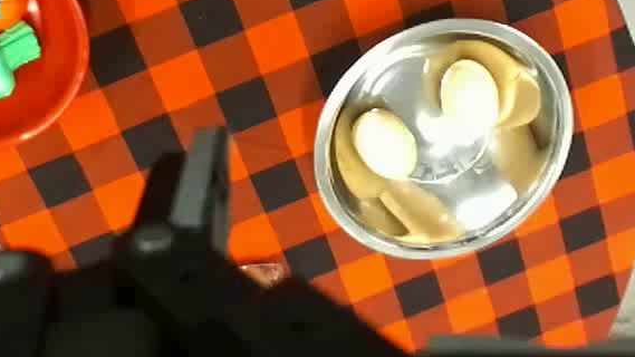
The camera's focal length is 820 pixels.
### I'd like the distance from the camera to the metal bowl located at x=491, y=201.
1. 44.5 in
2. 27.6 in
2.

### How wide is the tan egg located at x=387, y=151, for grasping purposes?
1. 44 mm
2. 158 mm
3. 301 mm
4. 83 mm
1.

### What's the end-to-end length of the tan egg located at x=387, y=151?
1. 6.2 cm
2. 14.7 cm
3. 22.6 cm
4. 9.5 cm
1.

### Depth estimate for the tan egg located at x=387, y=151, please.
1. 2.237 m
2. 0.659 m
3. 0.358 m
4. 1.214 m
2.

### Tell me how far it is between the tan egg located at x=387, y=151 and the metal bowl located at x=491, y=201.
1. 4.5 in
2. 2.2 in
1.

